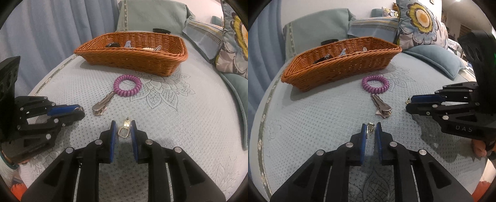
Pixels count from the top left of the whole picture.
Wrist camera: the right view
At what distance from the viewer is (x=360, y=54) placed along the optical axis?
162mm

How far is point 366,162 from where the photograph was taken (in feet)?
0.319

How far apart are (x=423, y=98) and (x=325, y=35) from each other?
111.3 cm

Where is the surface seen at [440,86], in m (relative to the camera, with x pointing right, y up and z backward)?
(0.185, 0.044, -0.207)

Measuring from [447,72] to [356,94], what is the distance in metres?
0.371

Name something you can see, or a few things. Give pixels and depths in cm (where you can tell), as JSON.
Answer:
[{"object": "purple coil bracelet", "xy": [375, 84]}, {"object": "wicker basket", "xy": [335, 68], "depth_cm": 17.1}, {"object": "blue cushion", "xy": [438, 60], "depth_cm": 30.8}, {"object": "silver hair clip", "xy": [382, 107], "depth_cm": 14.6}, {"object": "small gold earring", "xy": [369, 128], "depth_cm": 12.8}]

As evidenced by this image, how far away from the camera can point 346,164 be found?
0.058 m

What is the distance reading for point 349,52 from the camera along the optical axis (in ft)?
0.984

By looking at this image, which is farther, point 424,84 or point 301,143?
point 424,84

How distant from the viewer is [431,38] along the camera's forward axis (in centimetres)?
36.6

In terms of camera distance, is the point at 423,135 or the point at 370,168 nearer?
the point at 370,168

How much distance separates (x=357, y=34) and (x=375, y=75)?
30.52 inches

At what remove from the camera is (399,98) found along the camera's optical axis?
16.8cm

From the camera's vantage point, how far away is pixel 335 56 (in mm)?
288

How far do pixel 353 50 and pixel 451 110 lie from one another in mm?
335

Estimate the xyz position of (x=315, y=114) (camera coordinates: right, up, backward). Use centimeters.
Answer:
(-9.7, -2.0, -14.3)

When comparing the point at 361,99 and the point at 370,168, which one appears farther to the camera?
the point at 361,99

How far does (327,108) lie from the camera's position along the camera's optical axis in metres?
0.152
